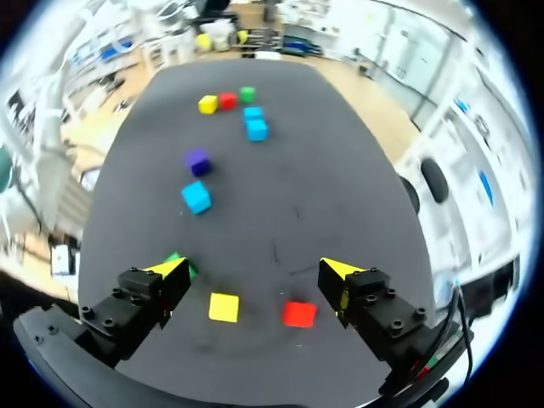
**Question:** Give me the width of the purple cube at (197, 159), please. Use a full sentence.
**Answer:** To fit around the purple cube at (197, 159), the fingers should spread 3.3 cm.

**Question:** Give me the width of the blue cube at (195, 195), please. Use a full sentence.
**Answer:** To fit around the blue cube at (195, 195), the fingers should spread 3.4 cm.

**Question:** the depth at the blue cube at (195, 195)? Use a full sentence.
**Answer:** The blue cube at (195, 195) is at a depth of 23.3 cm.

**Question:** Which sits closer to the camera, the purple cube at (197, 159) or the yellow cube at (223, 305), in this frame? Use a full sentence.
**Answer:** Of the purple cube at (197, 159) and the yellow cube at (223, 305), the shallower in depth is the yellow cube.

